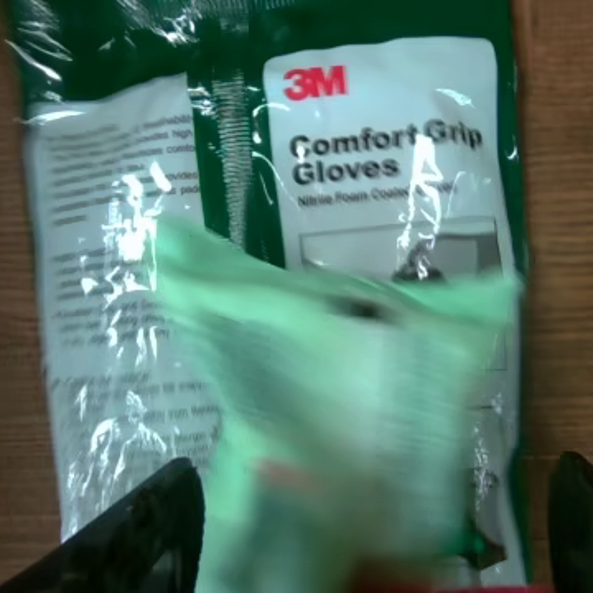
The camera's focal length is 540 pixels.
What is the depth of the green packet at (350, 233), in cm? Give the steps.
Physical size ≈ 14.1 cm
Edges: (36, 268), (523, 214)
Size in the image = √((523 − 36)² + (268 − 214)²) = 490 px
Depth = focal length × physical size / size in the image = 540 × 14.1 / 490 = 15.5 cm
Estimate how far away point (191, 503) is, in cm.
7.9
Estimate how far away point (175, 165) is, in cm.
14.9
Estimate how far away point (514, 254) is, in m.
0.15
